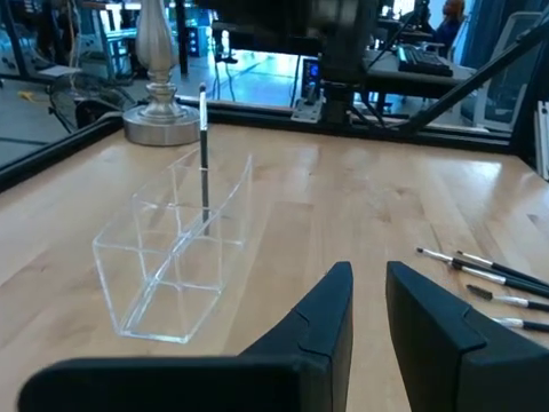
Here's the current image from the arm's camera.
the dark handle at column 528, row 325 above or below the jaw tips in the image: Below
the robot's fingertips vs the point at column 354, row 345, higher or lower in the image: Higher
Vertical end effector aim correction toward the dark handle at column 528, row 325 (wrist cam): Down
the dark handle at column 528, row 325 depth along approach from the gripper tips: 159 mm
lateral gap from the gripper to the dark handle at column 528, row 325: Right: 155 mm
